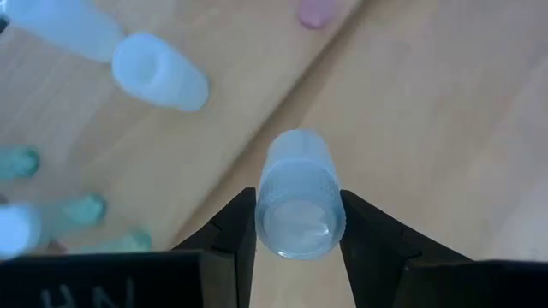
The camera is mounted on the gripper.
1. How wide must the gripper open to fit around the white bottle?
[A] 0.4 inches [B] 1.1 inches [C] 0.6 inches
[B] 1.1 inches
